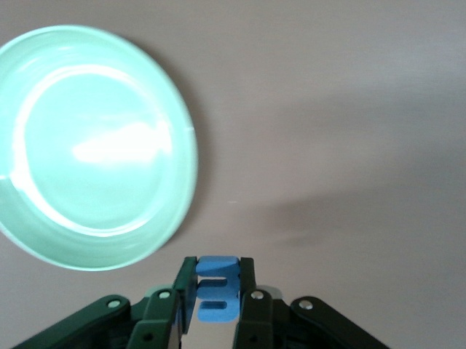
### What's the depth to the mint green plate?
Approximately 24.9 cm.

